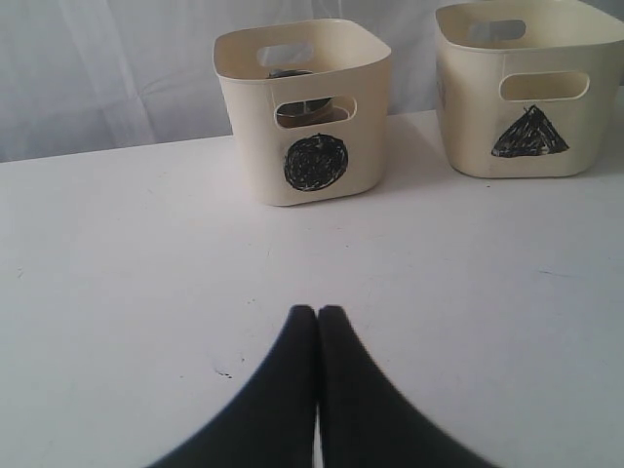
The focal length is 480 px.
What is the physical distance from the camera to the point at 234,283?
0.422 m

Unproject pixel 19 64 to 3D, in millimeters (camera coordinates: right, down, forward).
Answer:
(-428, -217, 713)

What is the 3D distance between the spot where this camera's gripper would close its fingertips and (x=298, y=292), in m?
0.287

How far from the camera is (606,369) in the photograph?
31.3cm

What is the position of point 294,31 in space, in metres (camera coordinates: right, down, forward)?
(-0.021, -0.243, 0.648)

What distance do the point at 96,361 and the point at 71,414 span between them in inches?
1.80

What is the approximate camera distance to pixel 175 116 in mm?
766

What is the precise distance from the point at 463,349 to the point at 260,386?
0.289m

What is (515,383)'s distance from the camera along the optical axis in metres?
0.309

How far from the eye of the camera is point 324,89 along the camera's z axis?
0.445 m

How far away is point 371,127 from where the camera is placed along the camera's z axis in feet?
1.598

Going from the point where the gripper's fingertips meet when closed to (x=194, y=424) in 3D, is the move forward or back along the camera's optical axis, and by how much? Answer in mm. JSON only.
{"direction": "forward", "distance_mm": 185}

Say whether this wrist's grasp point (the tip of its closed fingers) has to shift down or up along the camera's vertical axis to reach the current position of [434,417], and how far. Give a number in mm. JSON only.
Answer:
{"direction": "down", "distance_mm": 93}

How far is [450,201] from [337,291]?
181 millimetres

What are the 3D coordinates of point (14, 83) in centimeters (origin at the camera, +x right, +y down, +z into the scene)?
(-44.3, -19.3, 72.5)

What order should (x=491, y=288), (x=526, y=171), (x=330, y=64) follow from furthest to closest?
(x=330, y=64) > (x=526, y=171) > (x=491, y=288)

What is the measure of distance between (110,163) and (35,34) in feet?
0.722

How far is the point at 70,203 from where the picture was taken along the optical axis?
22.93 inches

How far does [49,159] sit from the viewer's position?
0.701 m

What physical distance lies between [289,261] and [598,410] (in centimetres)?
25.6

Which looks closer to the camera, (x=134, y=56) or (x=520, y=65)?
(x=520, y=65)

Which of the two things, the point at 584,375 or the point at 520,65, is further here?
the point at 520,65

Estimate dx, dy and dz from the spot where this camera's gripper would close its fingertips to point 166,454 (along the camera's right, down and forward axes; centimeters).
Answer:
(-8.8, 11.3, 17.0)

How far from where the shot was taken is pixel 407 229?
18.51 inches

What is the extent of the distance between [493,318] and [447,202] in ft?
0.564

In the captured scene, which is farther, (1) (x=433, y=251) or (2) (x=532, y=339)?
(1) (x=433, y=251)

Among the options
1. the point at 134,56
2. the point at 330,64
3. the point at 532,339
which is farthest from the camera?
the point at 134,56
